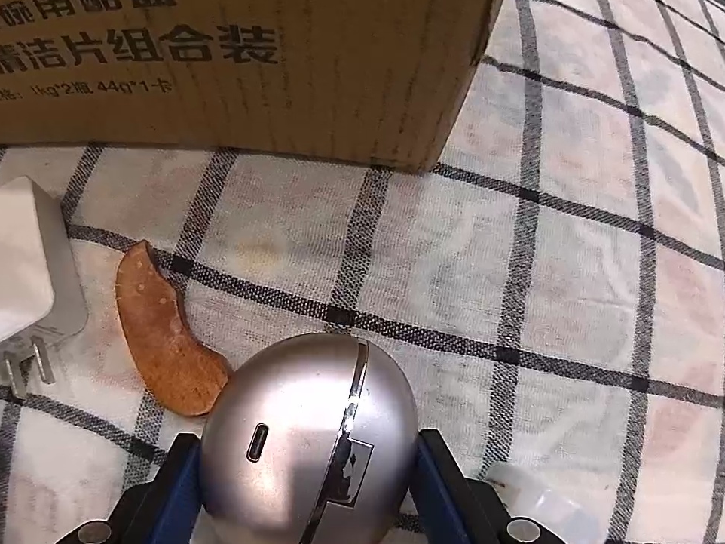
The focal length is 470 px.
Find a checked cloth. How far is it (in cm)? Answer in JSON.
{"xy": [631, 291], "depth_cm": 13.6}
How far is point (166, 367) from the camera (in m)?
0.13
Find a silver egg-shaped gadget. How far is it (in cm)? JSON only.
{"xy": [308, 437], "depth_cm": 9.8}
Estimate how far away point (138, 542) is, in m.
0.07
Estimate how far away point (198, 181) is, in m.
0.15
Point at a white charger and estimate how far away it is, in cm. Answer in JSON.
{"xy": [11, 284], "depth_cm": 12.2}
